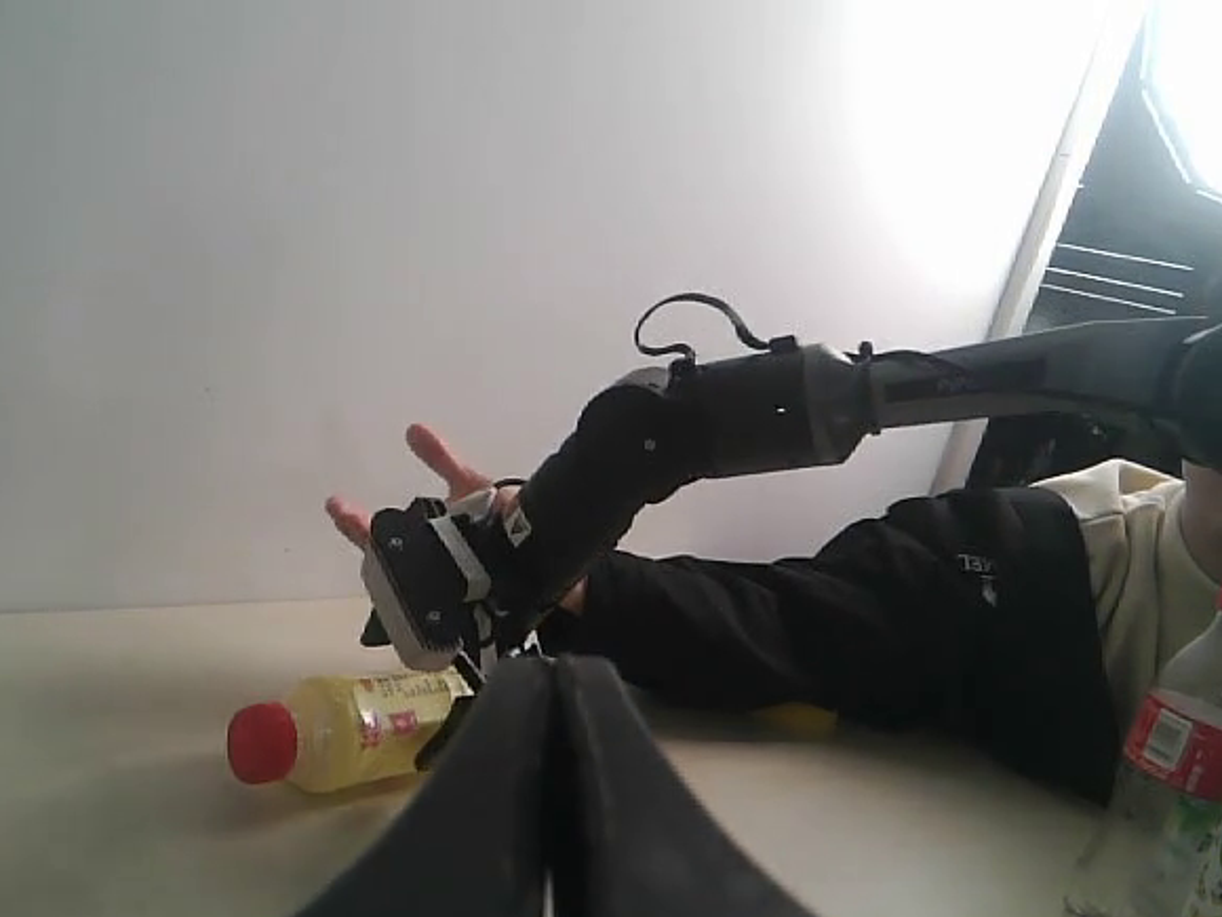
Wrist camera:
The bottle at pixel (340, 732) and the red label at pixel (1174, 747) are 17.3 in apart.
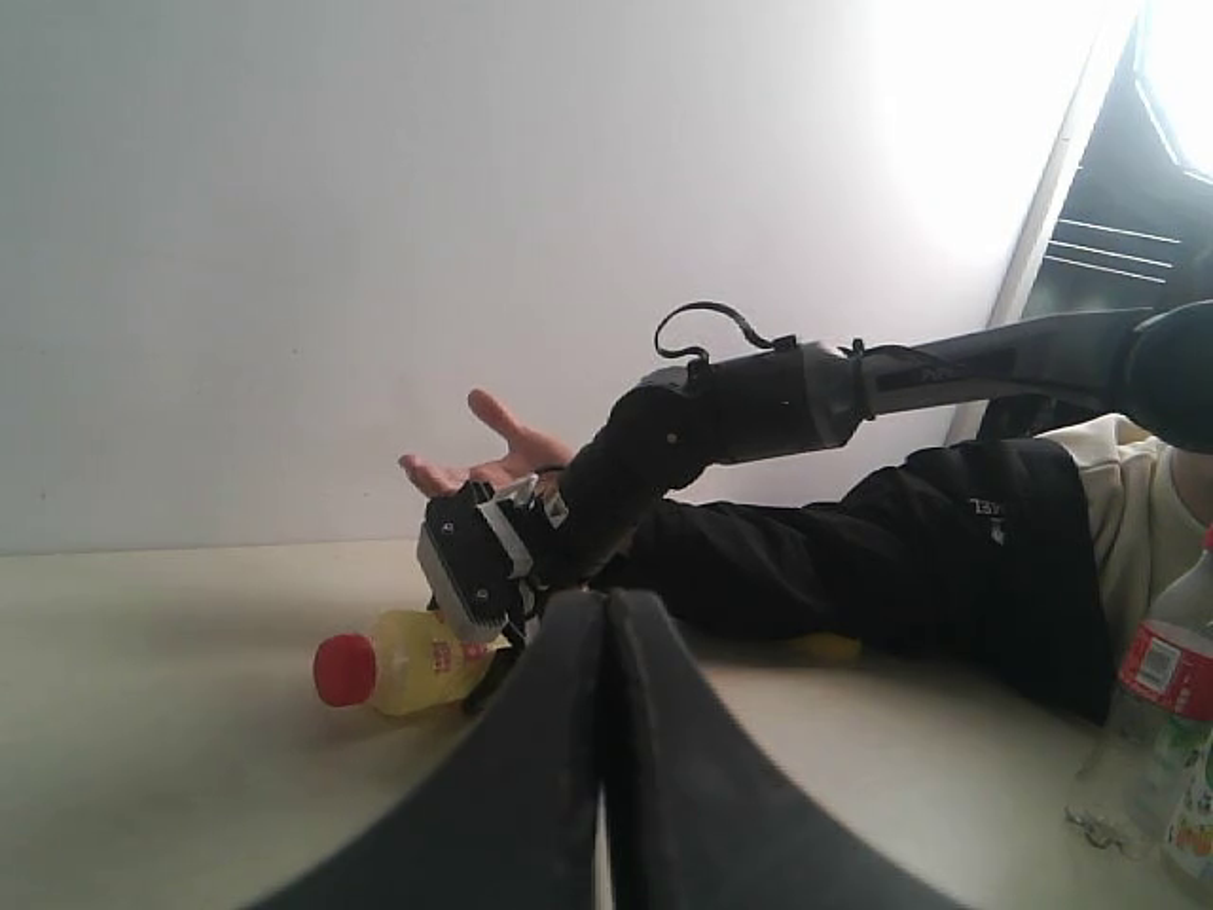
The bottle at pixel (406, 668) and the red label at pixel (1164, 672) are 17.4 in apart.
